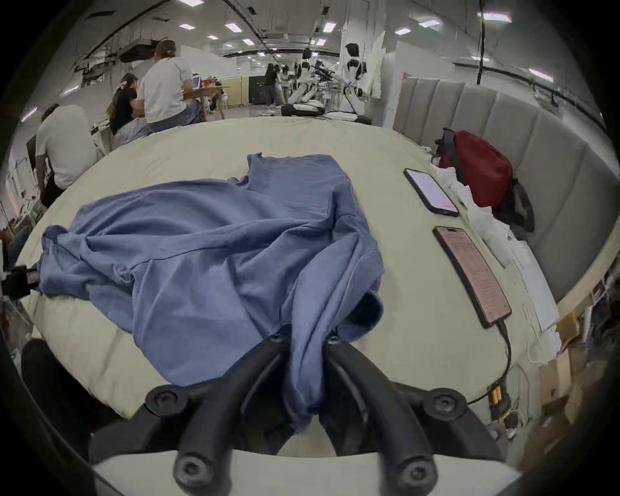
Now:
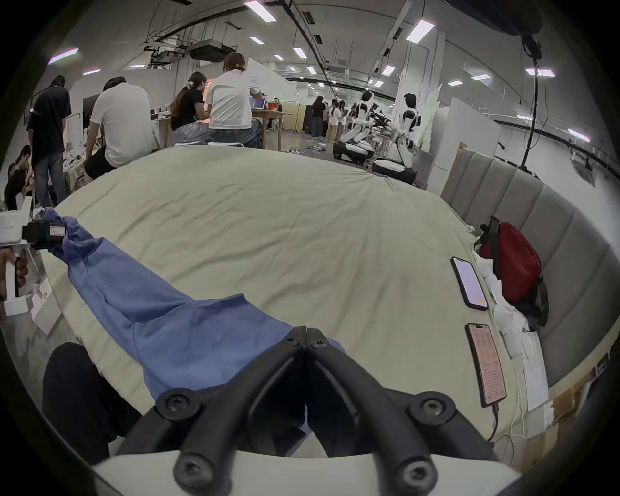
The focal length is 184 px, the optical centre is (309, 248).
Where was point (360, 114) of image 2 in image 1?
[303, 73]
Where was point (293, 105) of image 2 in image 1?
[234, 80]
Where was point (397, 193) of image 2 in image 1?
[341, 128]
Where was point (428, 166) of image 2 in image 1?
[382, 111]
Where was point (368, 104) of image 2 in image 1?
[310, 61]
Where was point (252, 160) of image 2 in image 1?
[191, 133]
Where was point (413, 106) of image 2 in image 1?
[356, 54]
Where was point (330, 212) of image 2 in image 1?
[260, 151]
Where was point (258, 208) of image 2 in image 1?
[186, 165]
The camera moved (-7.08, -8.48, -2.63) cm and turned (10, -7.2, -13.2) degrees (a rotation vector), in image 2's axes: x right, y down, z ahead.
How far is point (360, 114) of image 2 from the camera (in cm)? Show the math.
In image 1: (303, 73)
Lens distortion: too large to triangulate
Depth by eye ≈ 273.4 cm
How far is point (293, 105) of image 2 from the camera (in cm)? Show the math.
In image 1: (234, 80)
Lens distortion: too large to triangulate
Depth by eye ≈ 571.3 cm
